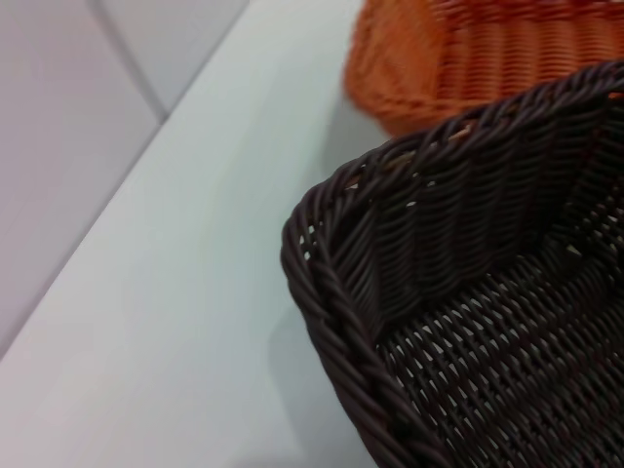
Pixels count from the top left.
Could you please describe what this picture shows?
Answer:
A dark woven basket sits in the foreground on a white surface, with part of an orange woven basket behind it and pale panels at the upper left.
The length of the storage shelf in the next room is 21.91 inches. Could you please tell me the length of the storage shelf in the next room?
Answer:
The storage shelf in the next room is 21.91 inches long.
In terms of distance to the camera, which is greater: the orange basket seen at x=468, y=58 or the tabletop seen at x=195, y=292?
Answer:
orange basket
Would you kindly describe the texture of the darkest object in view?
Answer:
Woven, with a braided rim
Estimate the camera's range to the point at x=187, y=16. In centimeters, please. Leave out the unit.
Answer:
54.1
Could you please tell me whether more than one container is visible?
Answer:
Yes, more than one is visible.
